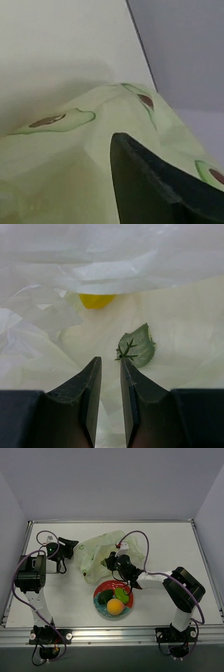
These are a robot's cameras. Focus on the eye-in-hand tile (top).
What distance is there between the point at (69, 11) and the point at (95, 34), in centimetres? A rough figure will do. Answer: Around 7 centimetres.
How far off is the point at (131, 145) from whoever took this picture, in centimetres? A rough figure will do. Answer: Around 13 centimetres.
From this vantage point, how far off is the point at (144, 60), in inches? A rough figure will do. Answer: Around 25 inches.
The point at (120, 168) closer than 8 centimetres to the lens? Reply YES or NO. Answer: NO.
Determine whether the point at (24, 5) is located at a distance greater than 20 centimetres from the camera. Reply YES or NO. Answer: YES.
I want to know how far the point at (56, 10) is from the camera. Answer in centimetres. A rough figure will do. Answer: Around 28 centimetres.
